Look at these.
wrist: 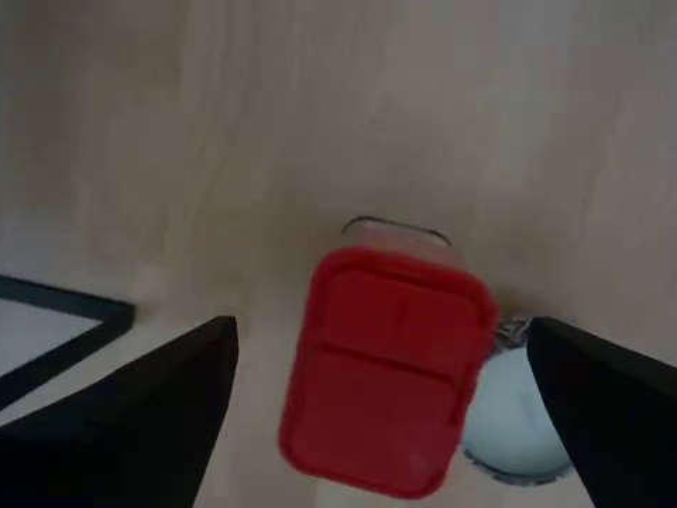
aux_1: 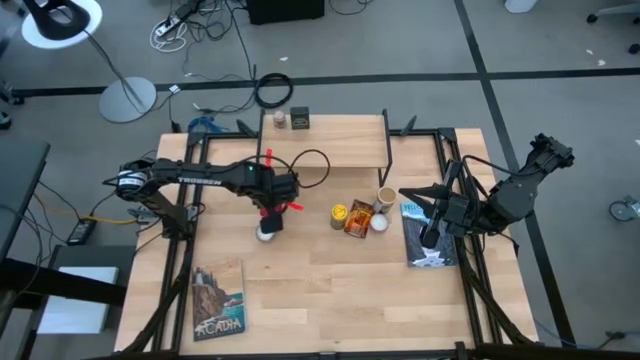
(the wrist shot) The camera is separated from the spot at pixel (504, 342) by 163 mm.
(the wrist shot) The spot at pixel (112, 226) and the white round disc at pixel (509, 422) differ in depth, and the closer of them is the white round disc at pixel (509, 422).
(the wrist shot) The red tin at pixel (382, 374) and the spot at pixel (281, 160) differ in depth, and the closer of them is the red tin at pixel (382, 374).
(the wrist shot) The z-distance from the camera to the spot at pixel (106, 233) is 204 mm.
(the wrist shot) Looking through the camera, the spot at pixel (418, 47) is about 176 mm away.
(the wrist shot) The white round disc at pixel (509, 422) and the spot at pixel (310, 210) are 113 mm apart.
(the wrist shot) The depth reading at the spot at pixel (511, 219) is 185 mm.
